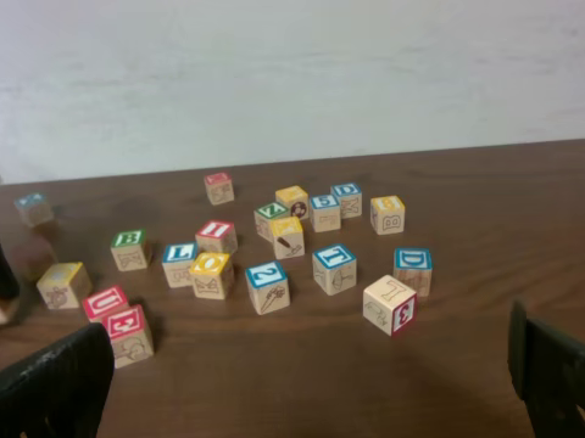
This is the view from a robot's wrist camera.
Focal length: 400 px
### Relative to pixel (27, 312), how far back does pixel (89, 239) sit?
My estimate is 4.0 inches.

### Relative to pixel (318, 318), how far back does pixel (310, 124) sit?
My estimate is 10.4 inches.

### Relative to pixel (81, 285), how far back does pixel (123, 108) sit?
My estimate is 8.1 inches.

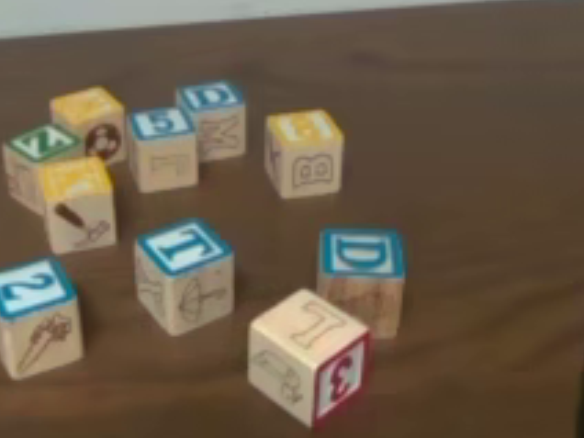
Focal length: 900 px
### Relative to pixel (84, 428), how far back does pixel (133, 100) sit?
My estimate is 8.0 inches.

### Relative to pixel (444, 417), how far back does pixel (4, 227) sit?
My estimate is 3.1 inches.

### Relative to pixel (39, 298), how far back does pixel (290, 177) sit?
My estimate is 4.4 inches.

